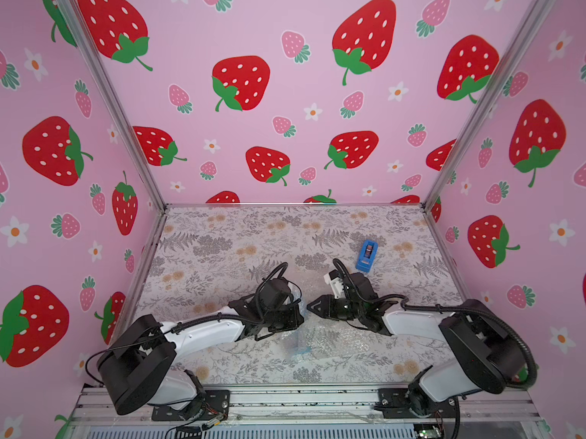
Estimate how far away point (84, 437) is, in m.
0.712
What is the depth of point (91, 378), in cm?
44.8
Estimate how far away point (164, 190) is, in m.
1.206
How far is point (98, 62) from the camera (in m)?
0.803
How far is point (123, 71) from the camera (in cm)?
84.5
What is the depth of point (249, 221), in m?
1.184
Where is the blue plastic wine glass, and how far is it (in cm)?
(295, 344), 79.4 cm
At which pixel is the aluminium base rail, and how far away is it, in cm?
(257, 414), 74.5 cm
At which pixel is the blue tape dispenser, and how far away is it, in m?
(368, 252), 1.026 m
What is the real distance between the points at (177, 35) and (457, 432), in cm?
130.9
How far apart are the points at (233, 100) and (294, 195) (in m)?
0.468
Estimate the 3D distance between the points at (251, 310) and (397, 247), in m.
0.706
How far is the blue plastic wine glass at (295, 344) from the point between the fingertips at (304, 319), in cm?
7.6
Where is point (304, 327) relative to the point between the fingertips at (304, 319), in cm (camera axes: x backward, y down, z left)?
-5.4, 4.1, -0.5
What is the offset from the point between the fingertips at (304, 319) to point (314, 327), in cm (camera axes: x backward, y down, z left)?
-5.5, 4.3, -3.9
